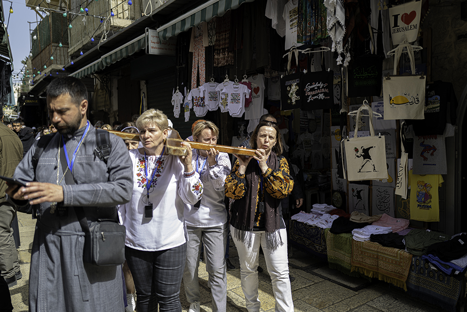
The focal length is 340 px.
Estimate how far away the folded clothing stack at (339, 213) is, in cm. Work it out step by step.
Edges: (330, 211), (350, 216)
True size ≈ 32.7 cm
Apparent size = √((350 - 330)² + (216 - 211)²) = 21 px
Distance from the camera = focal length · true size / apparent size = 340 · 32.7 / 21 = 529.4 cm
